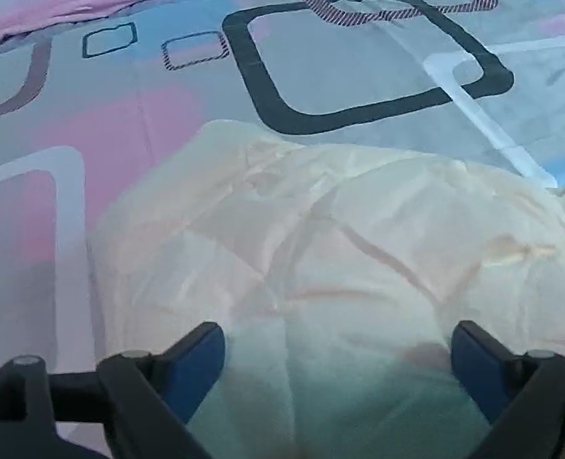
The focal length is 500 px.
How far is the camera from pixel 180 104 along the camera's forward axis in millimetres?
387

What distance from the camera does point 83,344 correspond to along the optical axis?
23.7 centimetres

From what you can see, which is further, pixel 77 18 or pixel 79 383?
pixel 77 18

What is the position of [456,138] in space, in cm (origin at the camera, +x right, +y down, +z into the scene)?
(12.7, -6.7, 34.7)

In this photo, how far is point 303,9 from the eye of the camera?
51.0 cm

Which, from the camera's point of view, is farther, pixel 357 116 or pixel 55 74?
pixel 55 74

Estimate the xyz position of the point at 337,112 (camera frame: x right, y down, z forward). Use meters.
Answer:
(0.042, -0.090, 0.374)

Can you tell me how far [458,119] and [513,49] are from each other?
16.4 centimetres

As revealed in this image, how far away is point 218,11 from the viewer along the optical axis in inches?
20.41

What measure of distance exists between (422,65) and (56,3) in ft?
1.78

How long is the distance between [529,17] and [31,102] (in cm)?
55.2

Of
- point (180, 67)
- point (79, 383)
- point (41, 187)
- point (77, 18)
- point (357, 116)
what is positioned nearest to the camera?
point (79, 383)

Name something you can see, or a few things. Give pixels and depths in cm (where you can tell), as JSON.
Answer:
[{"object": "bed", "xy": [19, 134], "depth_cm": 36.4}, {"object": "cream garment", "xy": [353, 248]}]

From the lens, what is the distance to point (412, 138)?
349mm

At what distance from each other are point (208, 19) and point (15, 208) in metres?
0.31

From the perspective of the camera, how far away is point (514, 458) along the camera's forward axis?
61 mm

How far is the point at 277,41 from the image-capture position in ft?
1.51

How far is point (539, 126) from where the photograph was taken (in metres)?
0.36
